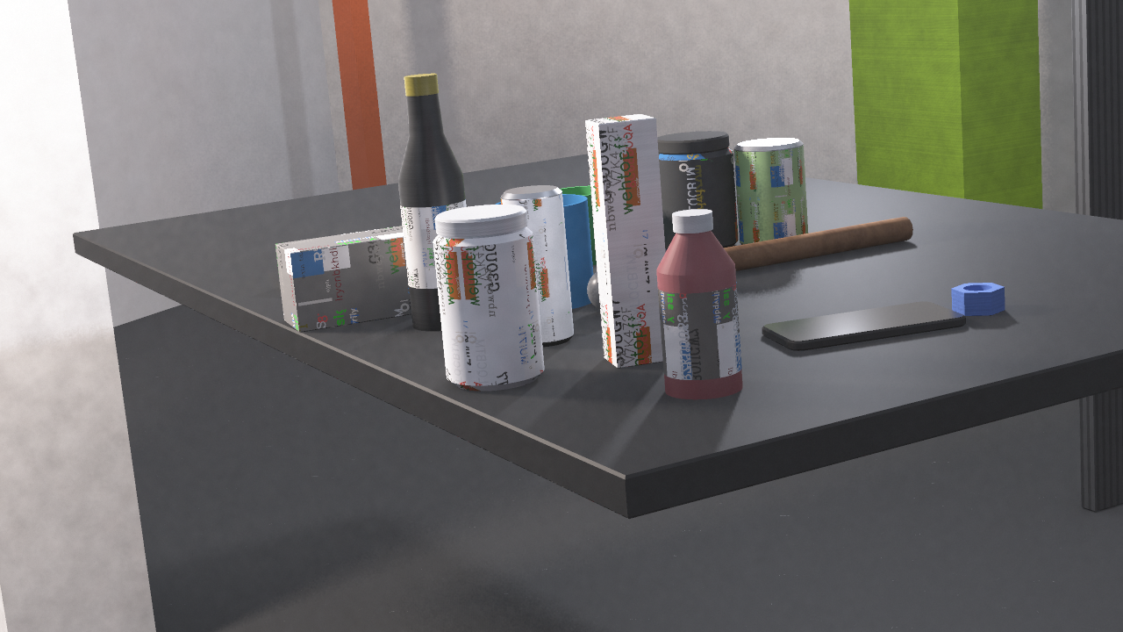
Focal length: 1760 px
the jar at (488, 298) / the bottle at (698, 312) distance (feet): 0.6
the nut at (978, 298) / the spot at (92, 352) distance (feet): 4.9
the phone at (862, 326) / the spot at (380, 226) distance (feet): 3.0
the spot at (188, 606) / the spot at (997, 290) distance (feet): 5.9
the spot at (618, 213) / the spot at (575, 182) distance (feet): 3.6
the jar at (488, 298) depth (from camera) (feet): 4.5
the bottle at (698, 312) depth from viewpoint (feet): 4.3
